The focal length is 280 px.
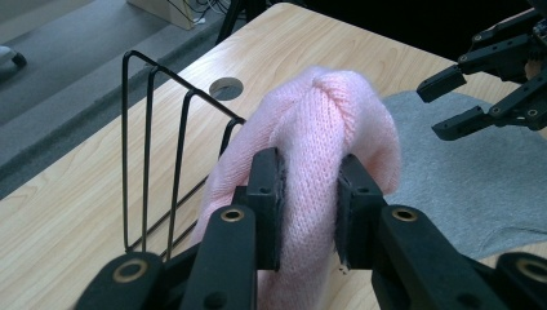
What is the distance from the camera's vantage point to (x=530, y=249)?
266 mm

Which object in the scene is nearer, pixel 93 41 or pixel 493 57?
pixel 493 57

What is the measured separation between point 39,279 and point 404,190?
37.5cm

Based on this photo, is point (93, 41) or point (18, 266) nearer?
point (18, 266)

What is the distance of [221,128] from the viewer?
362mm

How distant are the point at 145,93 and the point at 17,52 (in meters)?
0.727

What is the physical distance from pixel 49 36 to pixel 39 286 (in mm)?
1793

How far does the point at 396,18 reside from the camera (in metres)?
1.125

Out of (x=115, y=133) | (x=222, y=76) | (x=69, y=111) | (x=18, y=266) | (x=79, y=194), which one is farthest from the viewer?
(x=69, y=111)

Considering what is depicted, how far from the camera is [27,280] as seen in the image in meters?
0.263

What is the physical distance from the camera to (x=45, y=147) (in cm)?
109.5

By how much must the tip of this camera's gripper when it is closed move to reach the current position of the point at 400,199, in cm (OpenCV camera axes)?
(12.5, 4.1, 18.2)

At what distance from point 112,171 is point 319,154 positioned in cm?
31.8

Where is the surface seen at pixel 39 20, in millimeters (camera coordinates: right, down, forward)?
(-845, -486, 1004)

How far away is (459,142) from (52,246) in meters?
0.466

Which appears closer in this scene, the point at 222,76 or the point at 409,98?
the point at 409,98

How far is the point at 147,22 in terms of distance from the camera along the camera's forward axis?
1578mm

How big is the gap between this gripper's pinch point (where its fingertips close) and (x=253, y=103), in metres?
0.286

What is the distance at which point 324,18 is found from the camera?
1.638 feet

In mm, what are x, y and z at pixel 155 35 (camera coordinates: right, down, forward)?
(-636, -645, 1506)

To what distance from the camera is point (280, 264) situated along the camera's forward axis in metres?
0.081

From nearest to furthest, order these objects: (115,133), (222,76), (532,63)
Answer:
1. (532,63)
2. (115,133)
3. (222,76)

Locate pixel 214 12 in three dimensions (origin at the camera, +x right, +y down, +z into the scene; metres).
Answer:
(-0.338, -0.830, 1.624)

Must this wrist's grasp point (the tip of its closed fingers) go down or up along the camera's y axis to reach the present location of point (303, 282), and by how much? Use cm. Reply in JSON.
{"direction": "down", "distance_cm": 3.0}

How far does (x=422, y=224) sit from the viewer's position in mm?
64

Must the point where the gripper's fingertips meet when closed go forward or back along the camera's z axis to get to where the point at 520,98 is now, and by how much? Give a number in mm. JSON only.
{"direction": "forward", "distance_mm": 100}

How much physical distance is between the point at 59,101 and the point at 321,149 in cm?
152.2
